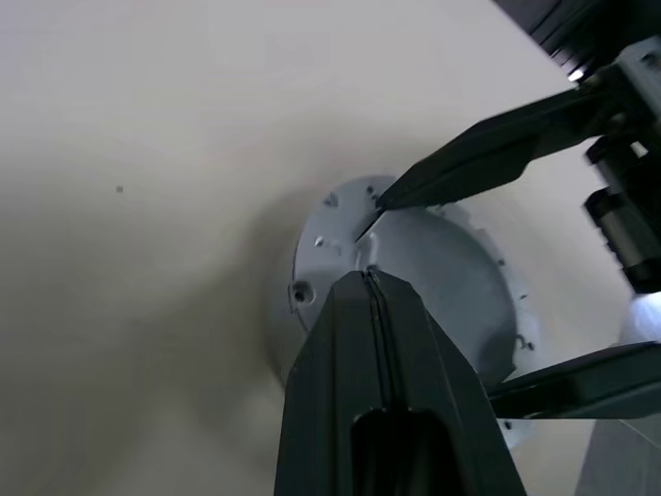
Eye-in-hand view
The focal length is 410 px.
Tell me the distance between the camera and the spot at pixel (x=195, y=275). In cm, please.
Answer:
13 centimetres
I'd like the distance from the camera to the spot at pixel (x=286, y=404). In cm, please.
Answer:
6 centimetres
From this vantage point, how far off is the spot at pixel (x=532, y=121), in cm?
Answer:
13 centimetres
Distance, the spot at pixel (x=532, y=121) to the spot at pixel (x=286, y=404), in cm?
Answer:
11 centimetres
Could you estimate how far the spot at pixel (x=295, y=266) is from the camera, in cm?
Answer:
12 centimetres
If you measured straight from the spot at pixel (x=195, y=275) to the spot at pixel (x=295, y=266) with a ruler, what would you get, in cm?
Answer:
4 centimetres
